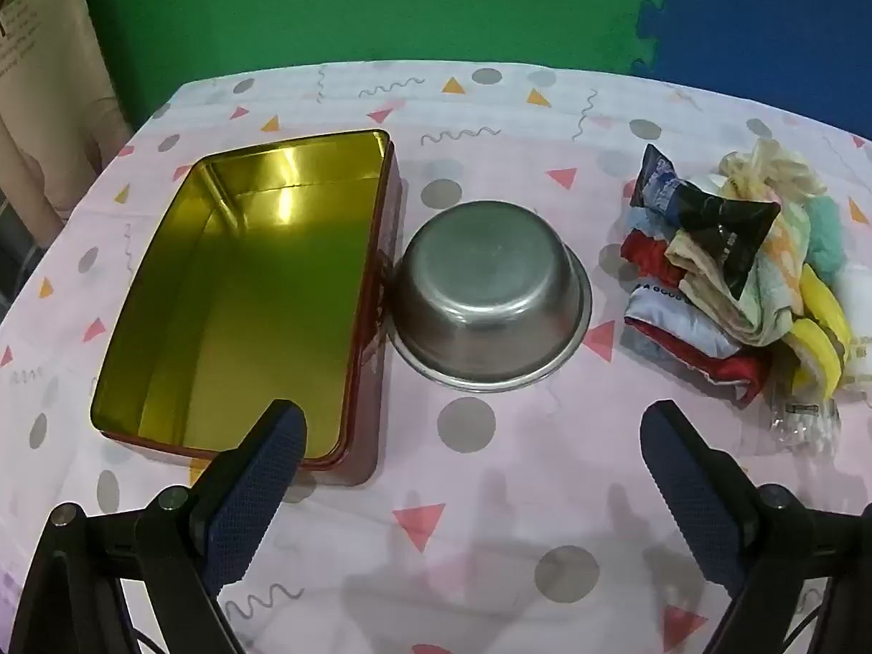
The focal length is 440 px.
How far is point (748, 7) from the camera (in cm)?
32.8
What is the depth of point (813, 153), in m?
0.355
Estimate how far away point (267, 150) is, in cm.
31.4
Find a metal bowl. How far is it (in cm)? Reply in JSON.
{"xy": [489, 307], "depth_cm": 22.7}
